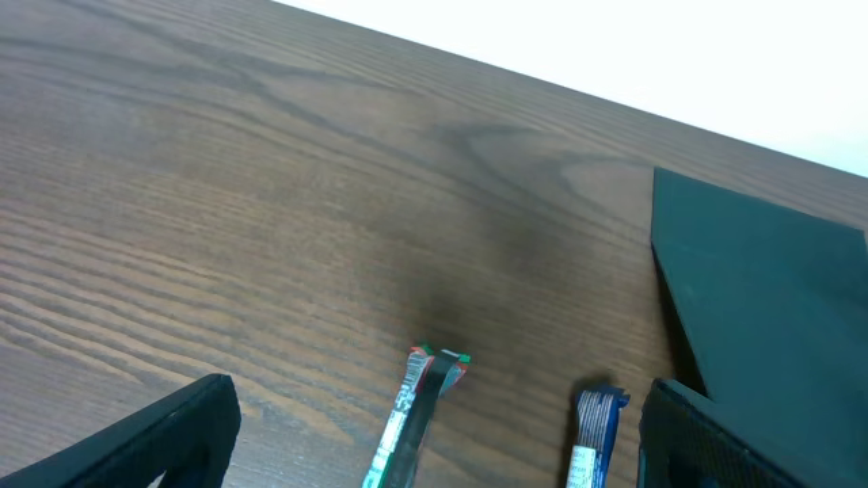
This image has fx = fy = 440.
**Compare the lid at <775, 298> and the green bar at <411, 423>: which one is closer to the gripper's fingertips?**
the green bar

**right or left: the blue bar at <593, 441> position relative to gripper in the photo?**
right

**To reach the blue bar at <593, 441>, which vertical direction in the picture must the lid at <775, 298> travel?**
down

